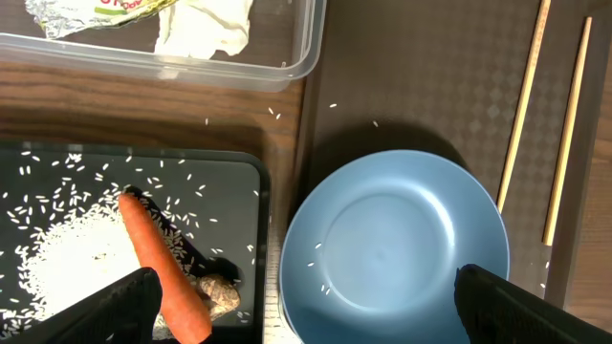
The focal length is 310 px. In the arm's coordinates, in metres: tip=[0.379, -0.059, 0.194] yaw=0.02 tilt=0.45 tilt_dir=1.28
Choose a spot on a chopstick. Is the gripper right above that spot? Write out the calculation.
Chopstick: at (579, 70)
Where the gripper would land: (276, 202)
Error right in the image ≈ 0.316 m
Error up in the image ≈ 0.138 m
Image right, in the arm's axes = (cos(yaw), sin(yaw)) = (cos(0.02), sin(0.02)) = (1.000, 0.020)
Image up, in the arm's axes = (-sin(yaw), cos(yaw)) = (-0.020, 1.000)
Move = error right * image right + error up * image up = 0.316 * (1.000, 0.020) + 0.138 * (-0.020, 1.000) = (0.313, 0.144) m
Target = tip + move = (0.379, -0.059) + (0.313, 0.144) = (0.692, 0.085) m
Distance to move = sqrt(0.313^2 + 0.144^2) = 0.345 m
Lined up (within 0.02 m)? 0.345 >= 0.02, so no
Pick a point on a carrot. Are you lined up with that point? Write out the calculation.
Carrot: at (184, 309)
Where the gripper would land: (276, 202)
Error right in the image ≈ -0.074 m
Error up in the image ≈ -0.079 m
Image right, in the arm's axes = (cos(yaw), sin(yaw)) = (cos(0.02), sin(0.02)) = (1.000, 0.020)
Image up, in the arm's axes = (-sin(yaw), cos(yaw)) = (-0.020, 1.000)
Move = error right * image right + error up * image up = -0.074 * (1.000, 0.020) + (-0.079) * (-0.020, 1.000) = (-0.072, -0.080) m
Target = tip + move = (0.379, -0.059) + (-0.072, -0.080) = (0.307, -0.139) m
Distance to move = sqrt((-0.072)^2 + (-0.080)^2) = 0.108 m
Lined up (within 0.02 m)? 0.108 >= 0.02, so no
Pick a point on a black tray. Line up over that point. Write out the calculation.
Black tray: at (232, 173)
Where the gripper would land: (276, 202)
Error right in the image ≈ -0.040 m
Error up in the image ≈ 0.027 m
Image right, in the arm's axes = (cos(yaw), sin(yaw)) = (cos(0.02), sin(0.02)) = (1.000, 0.020)
Image up, in the arm's axes = (-sin(yaw), cos(yaw)) = (-0.020, 1.000)
Move = error right * image right + error up * image up = -0.040 * (1.000, 0.020) + 0.027 * (-0.020, 1.000) = (-0.041, 0.026) m
Target = tip + move = (0.379, -0.059) + (-0.041, 0.026) = (0.338, -0.033) m
Distance to move = sqrt((-0.041)^2 + 0.026^2) = 0.049 m
Lined up to begin with (within 0.02 m)? 0.049 >= 0.02, so no
